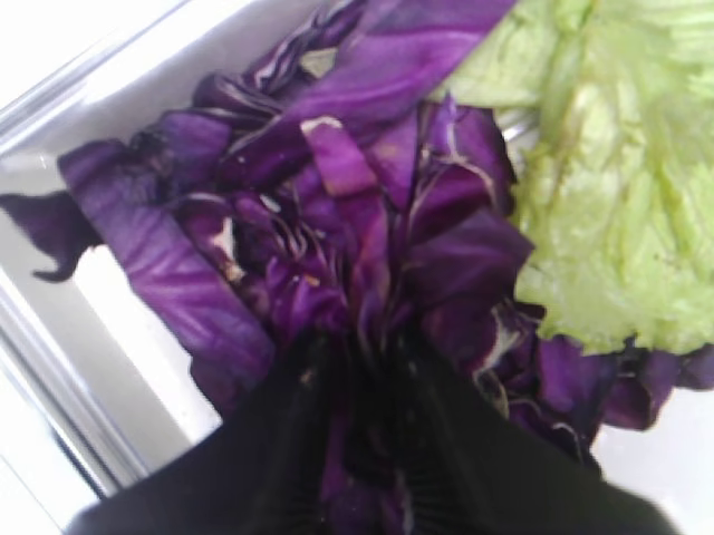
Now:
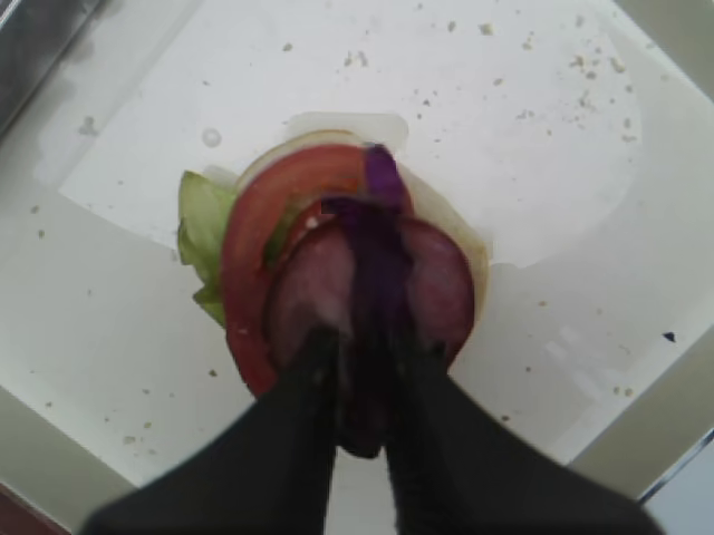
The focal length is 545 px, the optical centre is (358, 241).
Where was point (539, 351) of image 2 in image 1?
out of view
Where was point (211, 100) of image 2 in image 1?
out of view
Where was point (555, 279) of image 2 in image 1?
out of view
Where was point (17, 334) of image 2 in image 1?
out of view
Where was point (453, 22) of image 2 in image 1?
out of view
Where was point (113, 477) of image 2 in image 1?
out of view
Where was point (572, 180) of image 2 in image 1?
out of view
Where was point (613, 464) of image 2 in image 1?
out of view
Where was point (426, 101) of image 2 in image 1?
out of view
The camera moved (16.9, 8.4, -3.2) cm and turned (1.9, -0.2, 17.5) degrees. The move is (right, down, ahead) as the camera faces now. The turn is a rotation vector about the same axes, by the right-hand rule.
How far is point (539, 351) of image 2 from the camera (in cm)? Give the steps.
Match in image 1: out of view, so can't triangulate
Estimated depth ≈ 19.2 cm
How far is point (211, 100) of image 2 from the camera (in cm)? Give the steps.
Match in image 1: out of view, so can't triangulate
Estimated depth ≈ 17.5 cm
